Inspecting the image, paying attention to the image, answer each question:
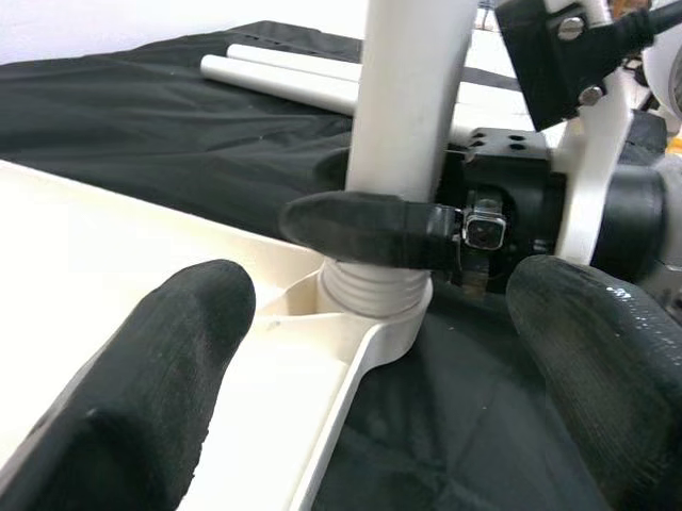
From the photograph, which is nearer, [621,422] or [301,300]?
[621,422]

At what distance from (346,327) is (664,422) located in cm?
14.5

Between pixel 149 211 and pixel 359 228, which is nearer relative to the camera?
pixel 359 228

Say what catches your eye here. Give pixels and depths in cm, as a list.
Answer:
- leg (409, 116): 14.6 cm

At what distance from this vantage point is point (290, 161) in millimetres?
360

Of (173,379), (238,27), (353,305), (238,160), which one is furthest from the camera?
(238,27)

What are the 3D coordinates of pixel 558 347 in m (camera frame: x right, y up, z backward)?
(0.040, -0.018, -0.081)

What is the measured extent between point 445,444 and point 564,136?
0.438ft

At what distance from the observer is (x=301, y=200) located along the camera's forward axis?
0.17 m

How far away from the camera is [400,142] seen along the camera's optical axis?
150 millimetres

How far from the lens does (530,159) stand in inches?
5.63

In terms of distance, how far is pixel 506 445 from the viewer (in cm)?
18.8

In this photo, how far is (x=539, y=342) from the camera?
0.287 feet

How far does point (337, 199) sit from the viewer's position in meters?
0.15

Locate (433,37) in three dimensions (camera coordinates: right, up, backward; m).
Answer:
(0.028, 0.069, -0.136)

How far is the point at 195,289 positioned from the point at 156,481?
32mm

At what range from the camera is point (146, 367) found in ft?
0.20

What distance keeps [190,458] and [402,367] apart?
0.520 ft
